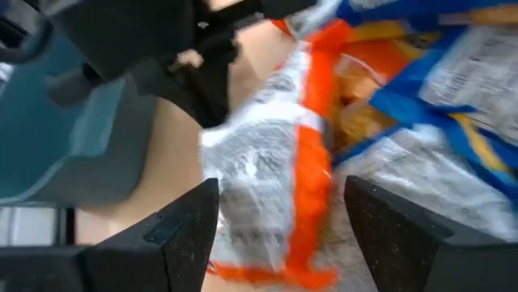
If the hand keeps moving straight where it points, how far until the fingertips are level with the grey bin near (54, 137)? 18.1 cm
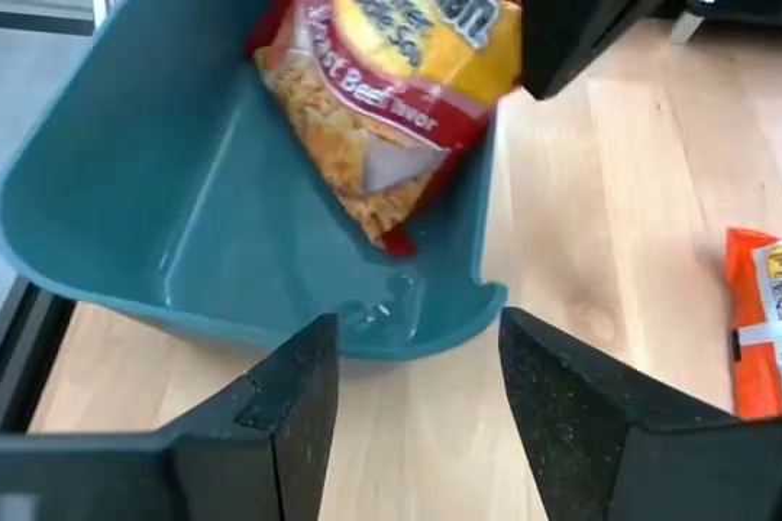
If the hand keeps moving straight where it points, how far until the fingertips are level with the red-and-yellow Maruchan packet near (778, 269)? 7.9 cm
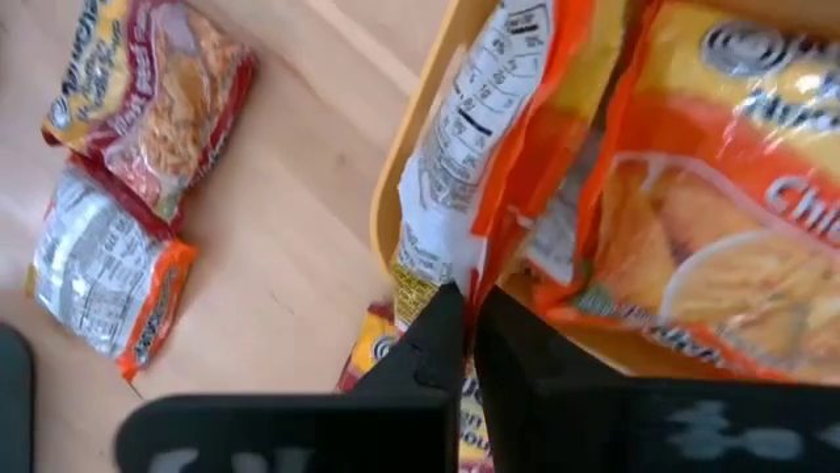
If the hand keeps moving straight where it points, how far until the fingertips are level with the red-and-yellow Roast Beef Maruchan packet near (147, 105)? 16.5 cm
